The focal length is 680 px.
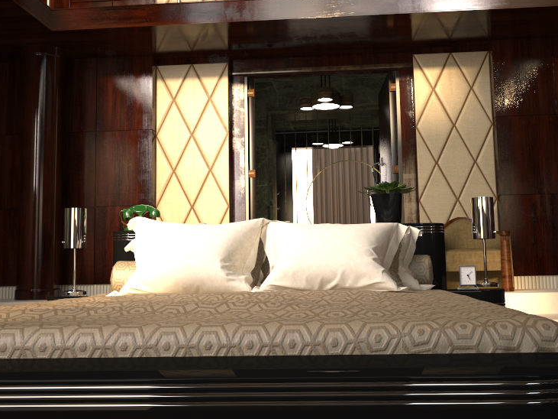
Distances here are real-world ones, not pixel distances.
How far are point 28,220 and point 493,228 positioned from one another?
3.54 meters

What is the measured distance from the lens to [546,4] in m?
4.53

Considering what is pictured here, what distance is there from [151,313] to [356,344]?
0.53 meters

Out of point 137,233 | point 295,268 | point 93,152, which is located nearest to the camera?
point 295,268

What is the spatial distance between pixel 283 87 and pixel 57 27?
258 cm

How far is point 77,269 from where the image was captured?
5.40 meters

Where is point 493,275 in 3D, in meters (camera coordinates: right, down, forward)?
(1.58, 0.49, 4.95)

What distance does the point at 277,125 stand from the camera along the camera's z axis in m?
7.38

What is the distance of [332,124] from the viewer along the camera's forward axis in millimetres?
7310

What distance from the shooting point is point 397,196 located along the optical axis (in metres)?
3.11

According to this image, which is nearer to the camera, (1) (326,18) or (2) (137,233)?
(2) (137,233)

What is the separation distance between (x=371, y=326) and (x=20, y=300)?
439 cm

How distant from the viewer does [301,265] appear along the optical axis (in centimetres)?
232

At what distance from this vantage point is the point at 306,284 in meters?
2.32

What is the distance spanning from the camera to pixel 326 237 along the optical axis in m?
2.37

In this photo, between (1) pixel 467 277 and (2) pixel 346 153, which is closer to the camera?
(1) pixel 467 277

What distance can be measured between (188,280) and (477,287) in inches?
47.2

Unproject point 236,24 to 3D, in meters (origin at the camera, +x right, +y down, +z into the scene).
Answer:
(-0.30, -1.32, 4.80)

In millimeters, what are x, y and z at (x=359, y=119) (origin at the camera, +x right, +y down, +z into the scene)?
(877, -972, 7281)

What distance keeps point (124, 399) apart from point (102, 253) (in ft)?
15.1

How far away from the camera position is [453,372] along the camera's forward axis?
0.93 m

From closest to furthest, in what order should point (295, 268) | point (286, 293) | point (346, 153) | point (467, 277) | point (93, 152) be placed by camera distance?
point (286, 293) < point (295, 268) < point (467, 277) < point (93, 152) < point (346, 153)

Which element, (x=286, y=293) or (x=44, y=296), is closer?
(x=286, y=293)
